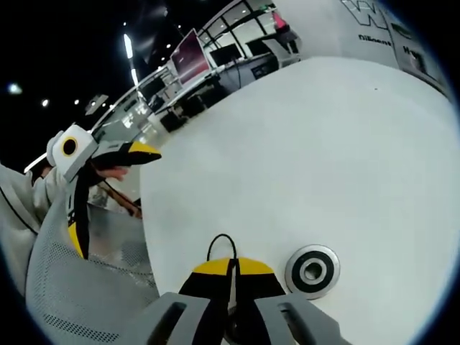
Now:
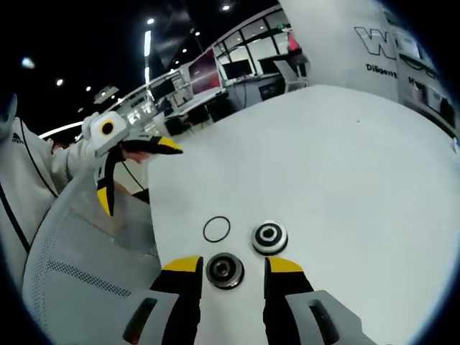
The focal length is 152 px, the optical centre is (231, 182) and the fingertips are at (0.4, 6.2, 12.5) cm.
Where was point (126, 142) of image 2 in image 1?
[95, 159]
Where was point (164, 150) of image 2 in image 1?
[138, 159]
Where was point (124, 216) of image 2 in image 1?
[109, 244]
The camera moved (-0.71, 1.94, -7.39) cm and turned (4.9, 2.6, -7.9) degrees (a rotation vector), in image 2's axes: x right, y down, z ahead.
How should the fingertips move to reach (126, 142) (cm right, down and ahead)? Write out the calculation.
Match in image 1: (95, 159)
Lens distortion: too large to triangulate
Depth ≈ 22.8 cm
Right of the camera ≈ -19.9 cm
Down from the camera ≈ -7.5 cm
Offset = (right, down, depth) - fingertips = (-19.9, -7.5, 22.8) - (0.4, 6.2, 12.5) = (-20.3, -13.7, 10.3) cm
Between the fingers? no
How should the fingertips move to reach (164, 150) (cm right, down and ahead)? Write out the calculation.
Match in image 1: (138, 159)
Lens distortion: too large to triangulate
Depth ≈ 24.1 cm
Right of the camera ≈ -11.7 cm
Down from the camera ≈ -5.6 cm
Offset = (right, down, depth) - fingertips = (-11.7, -5.6, 24.1) - (0.4, 6.2, 12.5) = (-12.1, -11.8, 11.6) cm
Between the fingers? no
